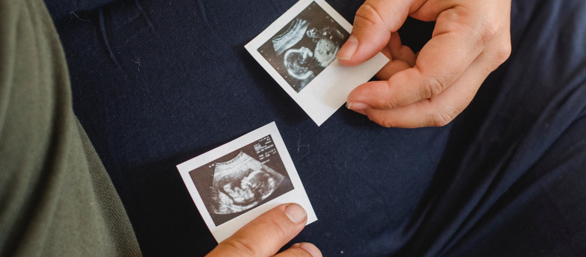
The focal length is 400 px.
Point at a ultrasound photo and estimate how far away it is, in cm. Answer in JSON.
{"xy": [242, 180], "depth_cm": 22.7}
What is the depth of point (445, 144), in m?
0.247
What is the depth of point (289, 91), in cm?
23.1
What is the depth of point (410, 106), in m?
0.226
